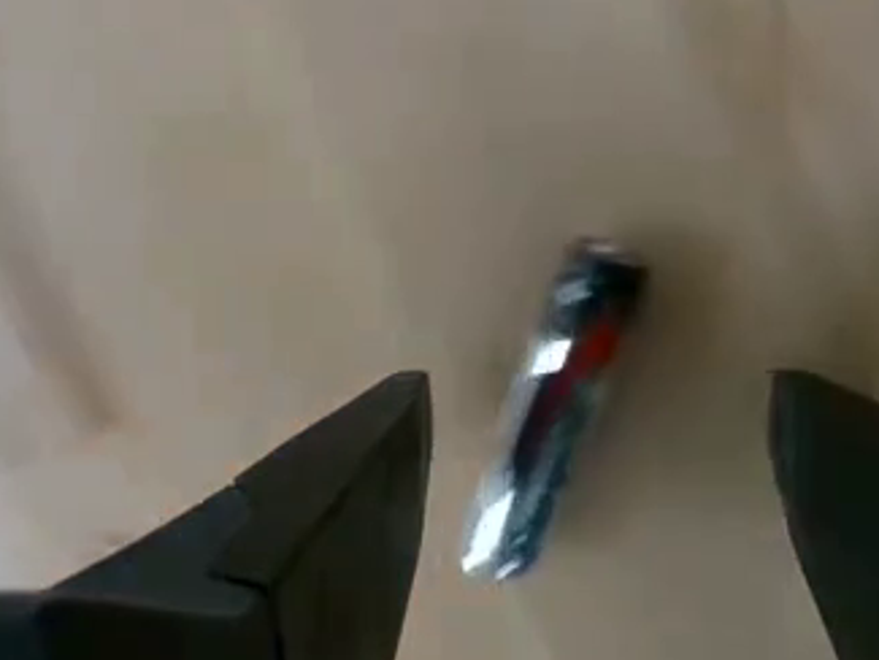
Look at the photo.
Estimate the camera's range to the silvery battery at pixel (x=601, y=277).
Its depth is about 10.9 cm.
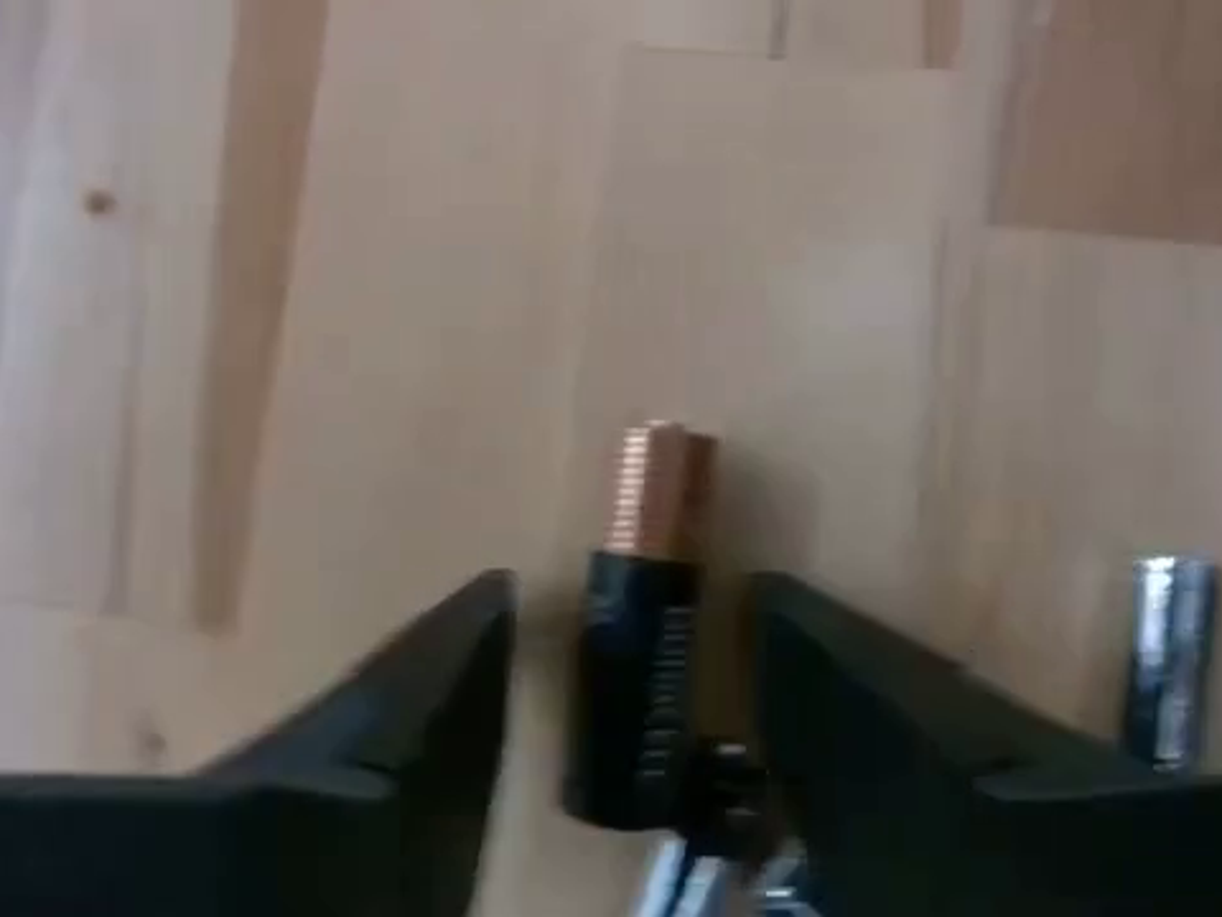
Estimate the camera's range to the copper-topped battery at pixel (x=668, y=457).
Its depth is about 9.4 cm.
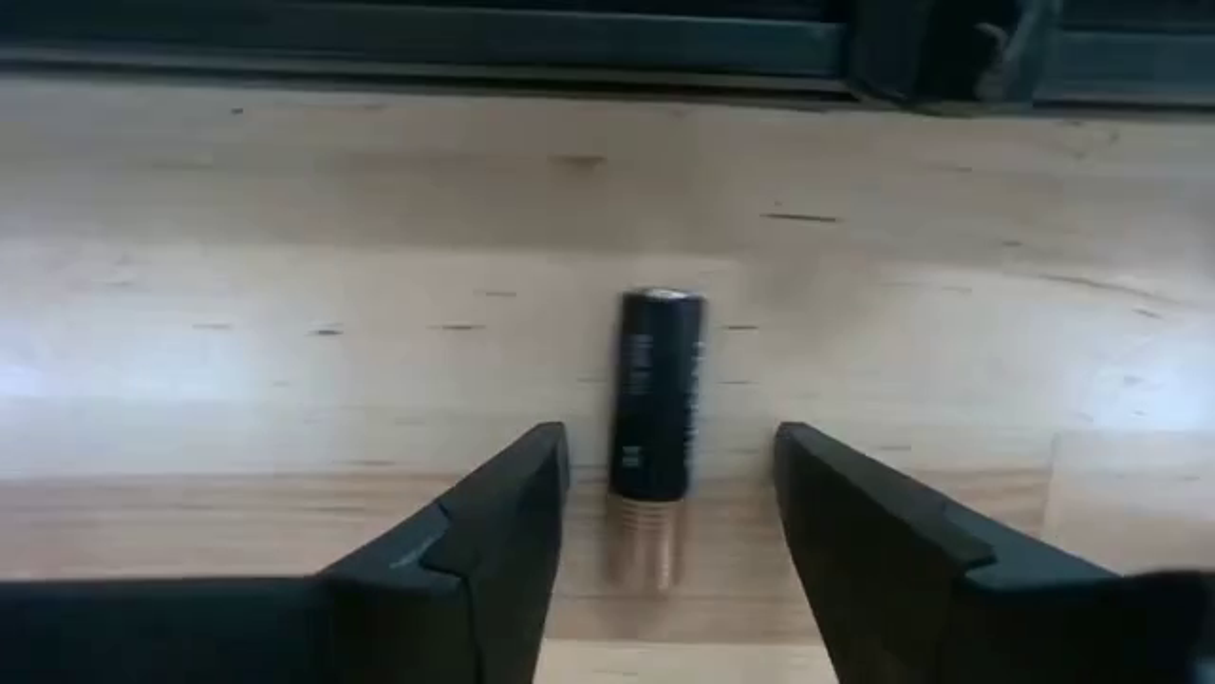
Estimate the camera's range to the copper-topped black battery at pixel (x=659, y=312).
Its depth is about 9.5 cm.
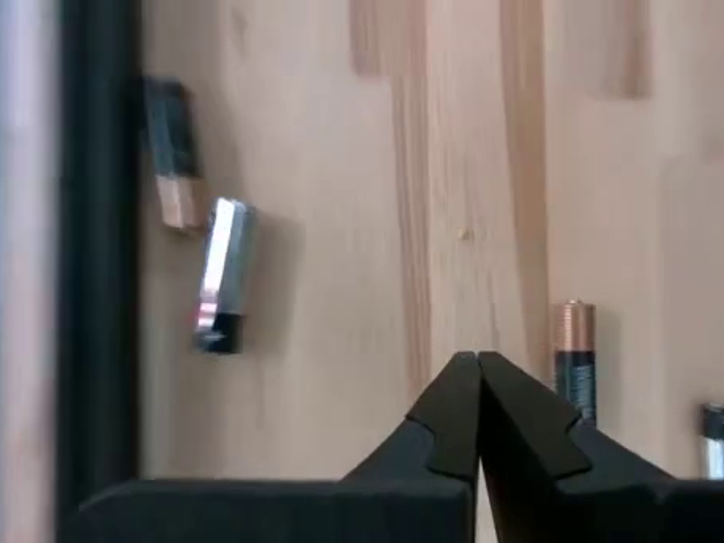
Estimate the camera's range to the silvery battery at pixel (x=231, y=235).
Its depth is about 16.4 cm.
